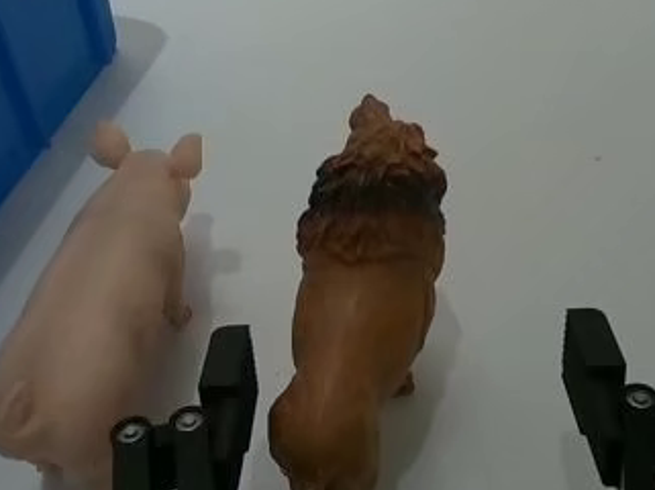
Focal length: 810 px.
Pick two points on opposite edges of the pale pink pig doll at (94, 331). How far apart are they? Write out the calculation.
Real size ≈ 8.5 cm
Edge pixels: (37, 467), (174, 146)
Size in pixels = √((174 − 37)² + (467 − 146)²) = 349 px
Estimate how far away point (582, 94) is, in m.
0.303
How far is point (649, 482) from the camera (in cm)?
13.8
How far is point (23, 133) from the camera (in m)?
0.256
